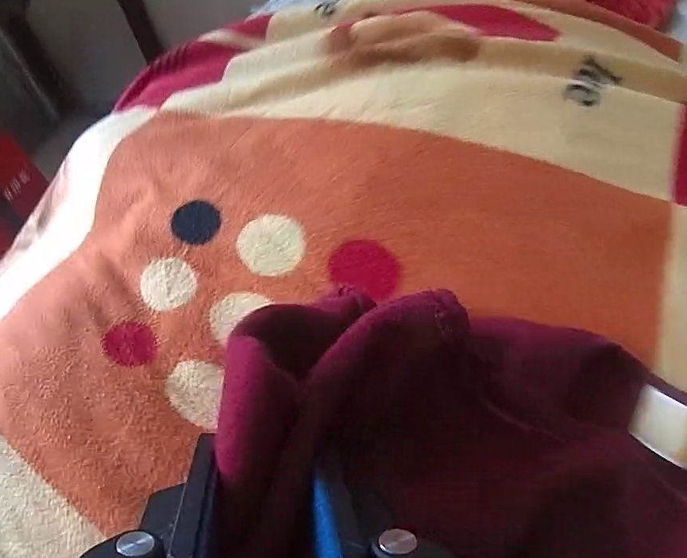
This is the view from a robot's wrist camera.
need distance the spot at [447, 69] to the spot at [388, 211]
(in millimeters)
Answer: 106 millimeters.
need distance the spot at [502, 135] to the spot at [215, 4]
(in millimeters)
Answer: 1399 millimeters.
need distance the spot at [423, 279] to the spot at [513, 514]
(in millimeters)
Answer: 97 millimeters.
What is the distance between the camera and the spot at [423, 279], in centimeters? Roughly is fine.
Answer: 19 centimeters.
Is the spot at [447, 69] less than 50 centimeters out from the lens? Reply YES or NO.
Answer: YES.
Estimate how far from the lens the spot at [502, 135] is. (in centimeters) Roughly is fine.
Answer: 22 centimeters.
